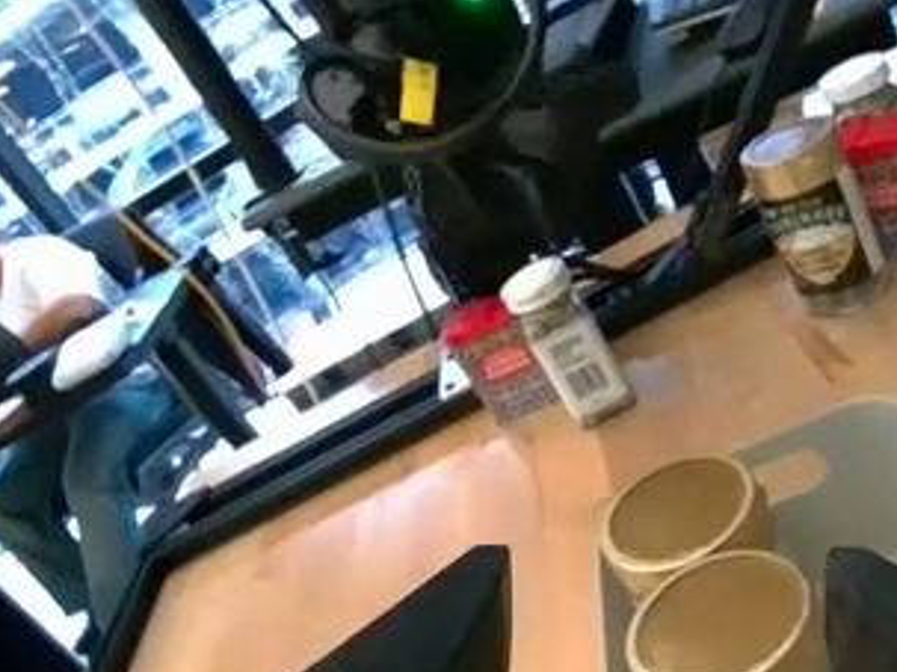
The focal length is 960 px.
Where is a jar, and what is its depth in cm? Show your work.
Pixel: (572, 350)
Endpoints: (526, 269), (607, 416)
Size in pixels = √((607 - 526)² + (416 - 269)²) = 168 px
Real size ≈ 11.0 cm
Depth = focal length × real size / size in pixels = 960 × 11.0 / 168 = 62.9 cm
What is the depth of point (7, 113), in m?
2.966
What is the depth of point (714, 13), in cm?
100.7
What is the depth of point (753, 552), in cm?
29.6
